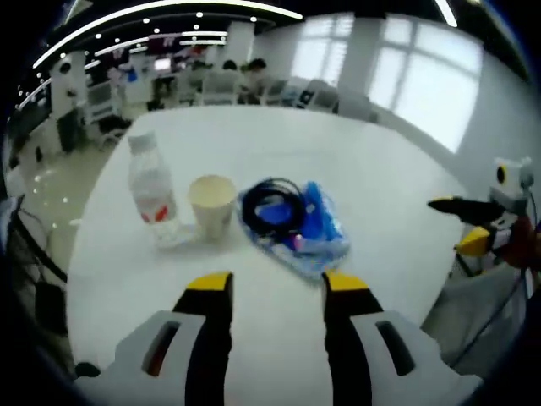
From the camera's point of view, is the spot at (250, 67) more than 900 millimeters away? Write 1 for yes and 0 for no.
1
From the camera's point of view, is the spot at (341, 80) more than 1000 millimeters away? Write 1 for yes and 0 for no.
1
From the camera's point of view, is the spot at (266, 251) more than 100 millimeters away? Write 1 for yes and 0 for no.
1
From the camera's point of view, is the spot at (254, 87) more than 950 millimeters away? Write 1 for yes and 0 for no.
1
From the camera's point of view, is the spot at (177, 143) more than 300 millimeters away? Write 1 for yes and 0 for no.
1
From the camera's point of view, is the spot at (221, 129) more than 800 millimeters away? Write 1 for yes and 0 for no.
0
